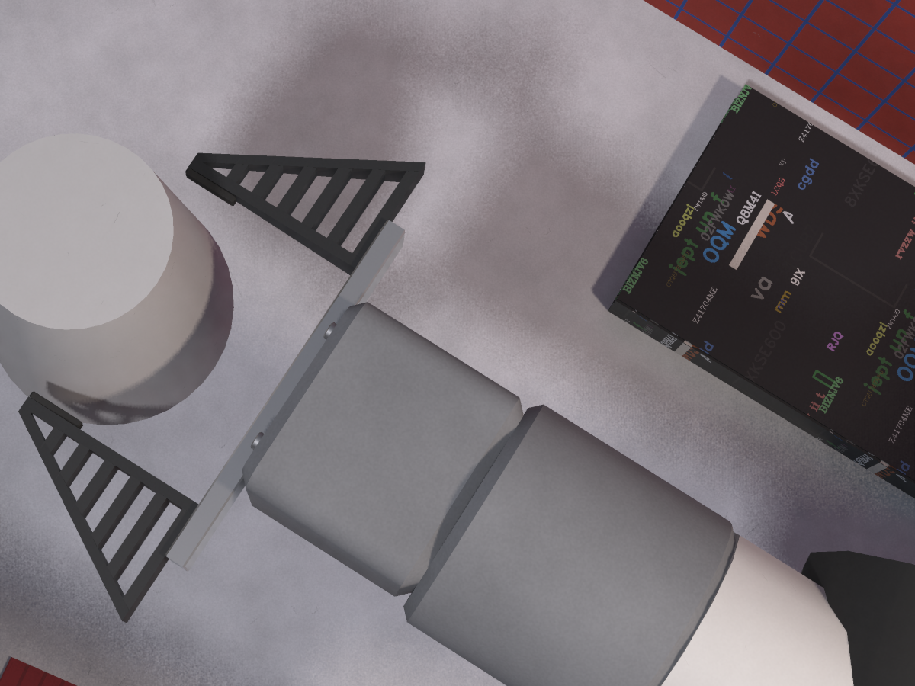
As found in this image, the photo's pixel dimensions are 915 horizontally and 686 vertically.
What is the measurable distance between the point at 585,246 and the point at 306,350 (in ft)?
1.194

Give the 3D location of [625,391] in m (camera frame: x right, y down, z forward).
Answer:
(0.075, 0.022, 0.818)

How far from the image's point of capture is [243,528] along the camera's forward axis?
0.784 m

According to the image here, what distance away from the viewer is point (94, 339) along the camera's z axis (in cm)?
45.6

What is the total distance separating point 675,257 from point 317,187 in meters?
0.164

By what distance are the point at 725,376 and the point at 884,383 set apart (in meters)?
0.070

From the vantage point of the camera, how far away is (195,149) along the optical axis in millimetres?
820

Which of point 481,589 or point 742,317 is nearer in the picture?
point 481,589

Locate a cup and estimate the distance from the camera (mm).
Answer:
[105, 283], 449 mm

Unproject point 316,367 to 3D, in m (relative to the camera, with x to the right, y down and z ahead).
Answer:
(-0.036, 0.006, 0.465)

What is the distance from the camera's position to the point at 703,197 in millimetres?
823

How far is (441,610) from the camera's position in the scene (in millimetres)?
462

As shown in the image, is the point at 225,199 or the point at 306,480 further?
the point at 225,199

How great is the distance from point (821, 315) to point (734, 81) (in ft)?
0.402

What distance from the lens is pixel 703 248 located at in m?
0.818

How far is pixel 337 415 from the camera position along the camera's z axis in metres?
0.462

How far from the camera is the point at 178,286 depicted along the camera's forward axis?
46.7cm

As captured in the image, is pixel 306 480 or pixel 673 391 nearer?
pixel 306 480
